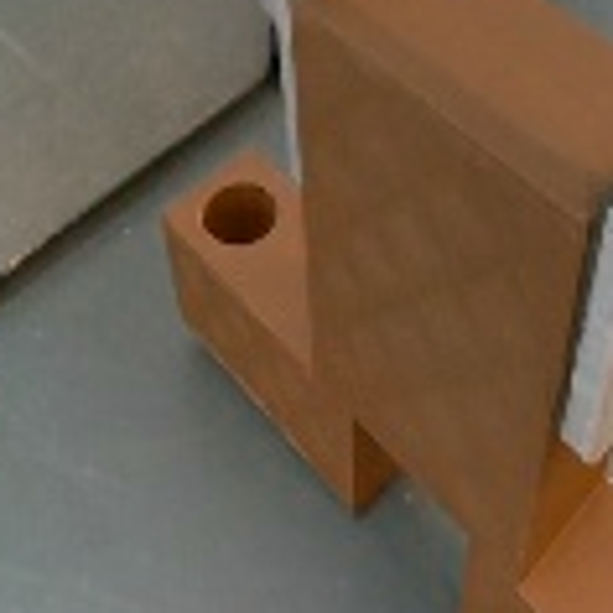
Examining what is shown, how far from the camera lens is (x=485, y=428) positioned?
0.15 metres

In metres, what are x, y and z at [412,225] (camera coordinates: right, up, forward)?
(0.019, 0.010, 0.143)

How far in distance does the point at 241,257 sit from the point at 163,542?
0.197ft

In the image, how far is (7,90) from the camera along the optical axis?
262 mm

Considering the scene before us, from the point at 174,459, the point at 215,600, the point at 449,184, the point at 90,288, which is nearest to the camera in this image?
the point at 449,184

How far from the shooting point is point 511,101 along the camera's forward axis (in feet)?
0.41

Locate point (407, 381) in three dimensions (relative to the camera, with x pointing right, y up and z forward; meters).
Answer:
(0.021, -0.012, 0.164)

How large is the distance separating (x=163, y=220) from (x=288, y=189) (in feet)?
0.12

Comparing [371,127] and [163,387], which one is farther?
[163,387]

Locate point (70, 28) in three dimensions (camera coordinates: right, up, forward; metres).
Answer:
(-0.073, 0.064, 0.273)

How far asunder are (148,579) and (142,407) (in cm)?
4.3

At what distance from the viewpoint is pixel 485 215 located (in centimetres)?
12.7

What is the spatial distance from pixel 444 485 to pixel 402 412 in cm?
1.5

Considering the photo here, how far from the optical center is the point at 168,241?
0.24 metres

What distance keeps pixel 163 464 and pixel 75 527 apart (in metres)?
0.03

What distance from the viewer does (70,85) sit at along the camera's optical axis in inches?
10.68

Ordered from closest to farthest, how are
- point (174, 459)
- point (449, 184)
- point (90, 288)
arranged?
1. point (449, 184)
2. point (174, 459)
3. point (90, 288)

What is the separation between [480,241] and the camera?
0.426 feet

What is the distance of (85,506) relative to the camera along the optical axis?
8.44 inches

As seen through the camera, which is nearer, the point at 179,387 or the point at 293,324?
the point at 293,324

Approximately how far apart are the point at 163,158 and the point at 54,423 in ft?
0.30

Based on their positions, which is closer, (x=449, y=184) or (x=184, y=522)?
(x=449, y=184)

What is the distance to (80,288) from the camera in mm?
261
